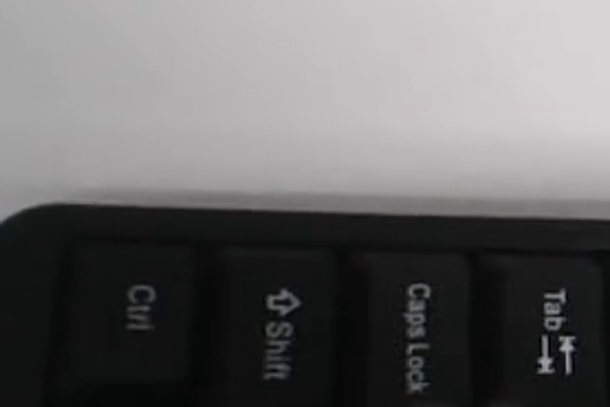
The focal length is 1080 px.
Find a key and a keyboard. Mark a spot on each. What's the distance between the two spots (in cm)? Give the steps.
Key: at (133, 291), depth ≈ 14.8 cm
Keyboard: at (168, 388), depth ≈ 14.4 cm
Gap across the image ≈ 1.4 cm
Depth gap = 14.8 - 14.4 = 0.4 cm
Straight-line distance = √(gap across the image² + depth gap²) = √(1.4² + 0.4²) = 1.5 cm
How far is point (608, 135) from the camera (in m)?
0.187
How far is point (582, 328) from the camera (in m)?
0.152
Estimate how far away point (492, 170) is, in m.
0.181
